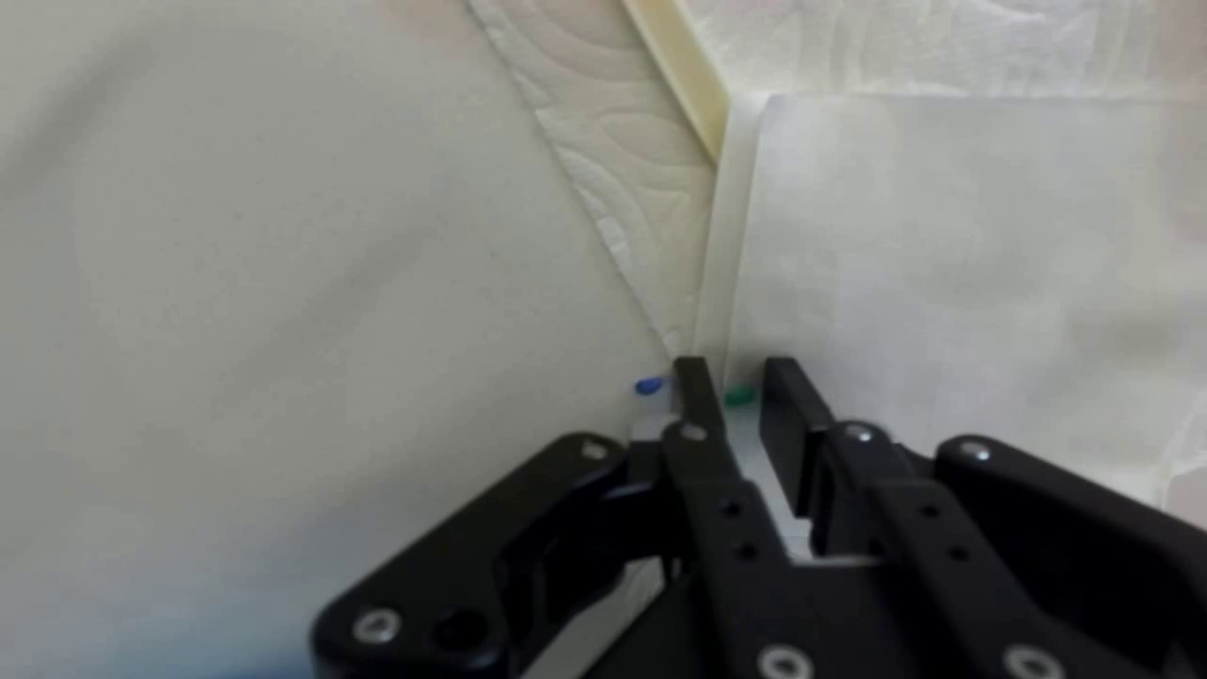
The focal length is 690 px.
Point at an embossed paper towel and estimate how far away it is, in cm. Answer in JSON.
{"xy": [568, 43], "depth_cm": 14.1}
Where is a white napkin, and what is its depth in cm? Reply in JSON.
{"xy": [974, 272], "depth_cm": 16.4}
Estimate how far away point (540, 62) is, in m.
0.14
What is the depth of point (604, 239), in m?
0.16
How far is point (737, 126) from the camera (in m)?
0.15
